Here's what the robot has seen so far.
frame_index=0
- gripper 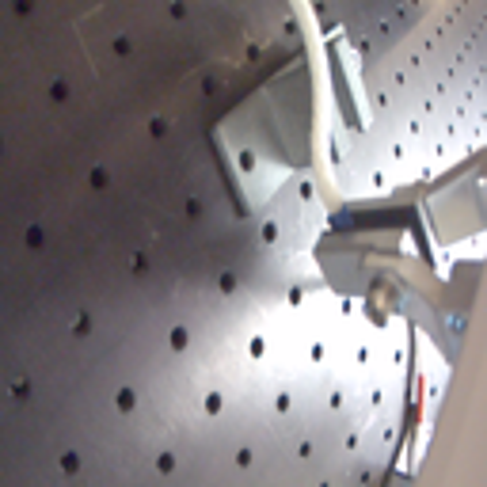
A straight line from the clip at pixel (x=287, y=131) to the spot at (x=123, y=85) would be 65 mm long.
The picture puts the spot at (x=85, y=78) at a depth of 115 mm.
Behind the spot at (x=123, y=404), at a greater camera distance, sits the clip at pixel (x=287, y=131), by 26 mm.
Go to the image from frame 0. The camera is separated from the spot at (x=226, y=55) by 146 mm.
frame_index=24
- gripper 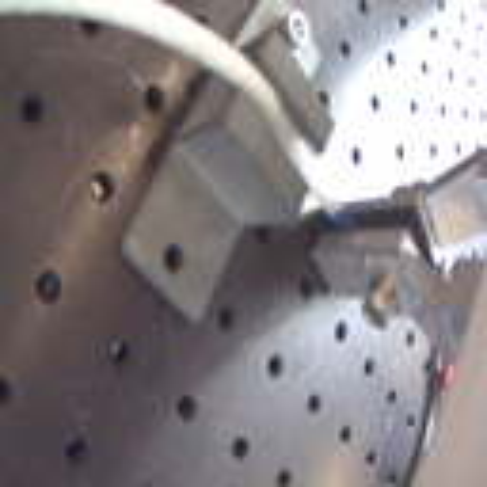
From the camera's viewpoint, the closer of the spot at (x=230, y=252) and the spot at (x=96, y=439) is the spot at (x=96, y=439).
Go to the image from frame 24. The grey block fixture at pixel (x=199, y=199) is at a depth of 115 mm.
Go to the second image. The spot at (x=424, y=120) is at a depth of 197 mm.
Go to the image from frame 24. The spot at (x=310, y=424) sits 147 mm from the camera.
